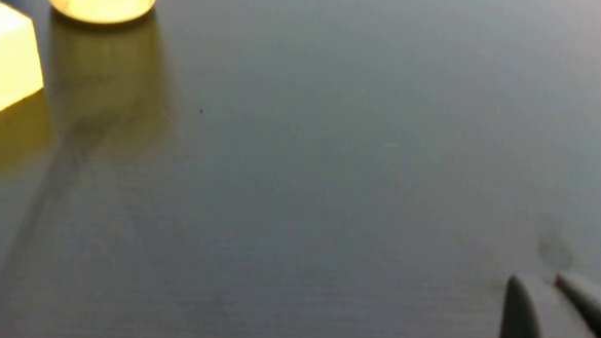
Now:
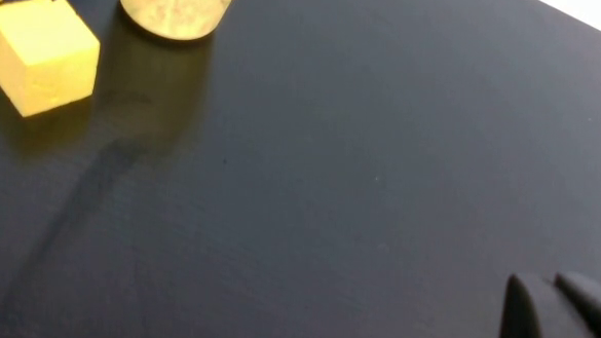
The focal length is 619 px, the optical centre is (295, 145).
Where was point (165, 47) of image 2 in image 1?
[110, 33]
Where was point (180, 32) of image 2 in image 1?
[119, 12]
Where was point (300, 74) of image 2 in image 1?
[257, 22]
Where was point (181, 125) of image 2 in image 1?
[146, 91]
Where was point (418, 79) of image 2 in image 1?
[379, 1]
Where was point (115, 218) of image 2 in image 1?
[100, 186]
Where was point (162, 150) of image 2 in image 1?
[133, 116]
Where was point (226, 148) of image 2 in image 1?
[201, 100]
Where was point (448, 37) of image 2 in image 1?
out of view
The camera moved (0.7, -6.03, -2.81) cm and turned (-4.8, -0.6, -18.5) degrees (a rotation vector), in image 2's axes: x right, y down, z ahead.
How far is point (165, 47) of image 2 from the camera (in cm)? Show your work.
Same point in image 1: (110, 33)
Lens distortion: small
With the camera's turn undone = (110, 33) rotated by (4.8, 0.6, 18.5) degrees = (167, -74)
Disparity in y = -74 − 47 = -121 px
Pixels from centre = -74 − 145 = -219 px
Depth = (focal length × move down − pixels from centre × move ahead) / disparity = (619 × (-6.03) − (-219) × (-2.81)) / (-121) = (-3732.57 − 615.39) / (-121) = -4347.96 / (-121) = 35.9 cm
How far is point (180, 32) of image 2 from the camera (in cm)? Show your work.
Same point in image 1: (119, 12)
Lens distortion: small
With the camera's turn undone = (119, 12) rotated by (4.8, 0.6, 18.5) degrees = (182, -92)
Disparity in y = -92 − 32 = -124 px
Pixels from centre = -92 − 145 = -237 px
Depth = (focal length × move down − pixels from centre × move ahead) / disparity = (619 × (-6.03) − (-237) × (-2.81)) / (-124) = (-3732.57 − 665.97) / (-124) = -4398.54 / (-124) = 35.5 cm
